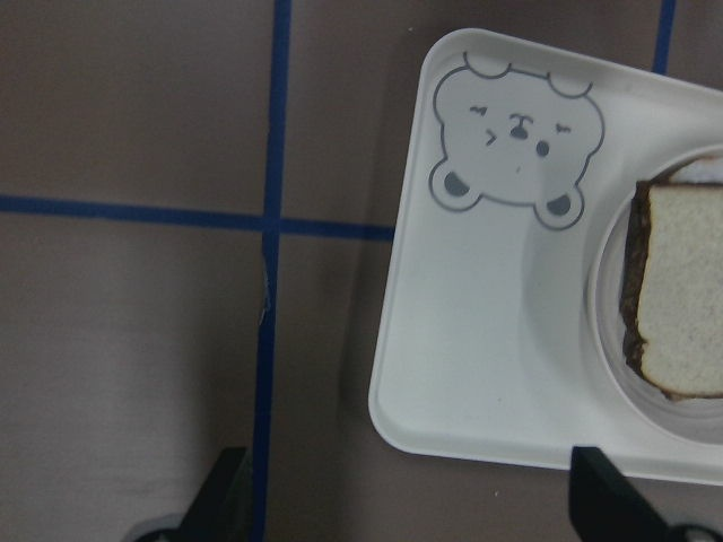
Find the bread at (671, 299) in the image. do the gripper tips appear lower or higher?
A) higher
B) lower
B) lower
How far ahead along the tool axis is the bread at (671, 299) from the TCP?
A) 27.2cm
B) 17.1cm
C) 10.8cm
B) 17.1cm
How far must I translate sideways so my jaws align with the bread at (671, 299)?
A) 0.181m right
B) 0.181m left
A) 0.181m right
